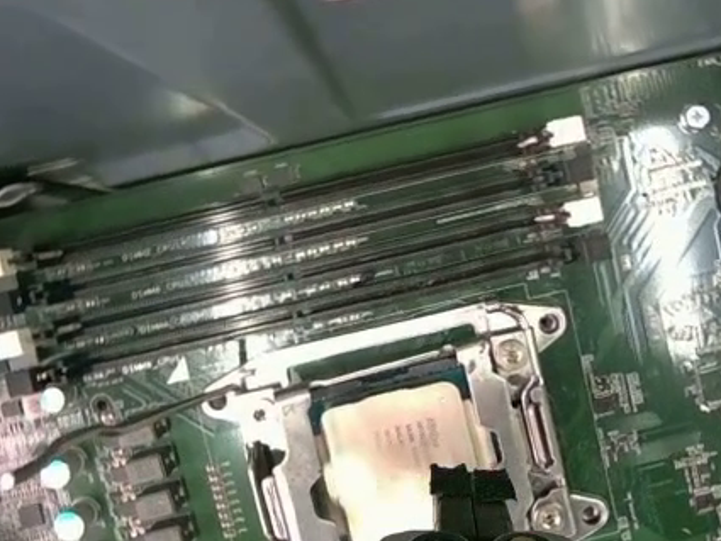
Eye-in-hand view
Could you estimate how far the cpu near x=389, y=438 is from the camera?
183 millimetres.

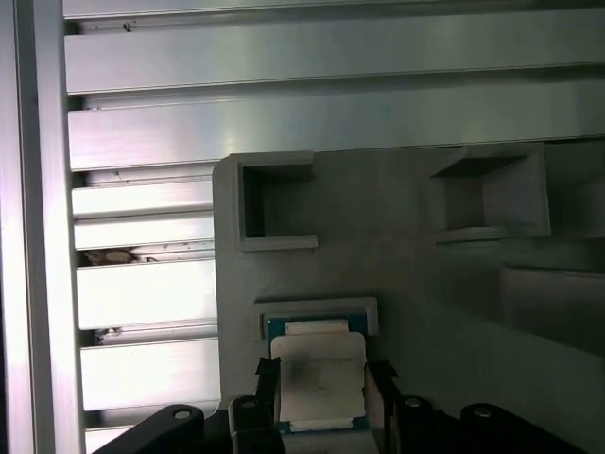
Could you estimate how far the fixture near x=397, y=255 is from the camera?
185 millimetres.

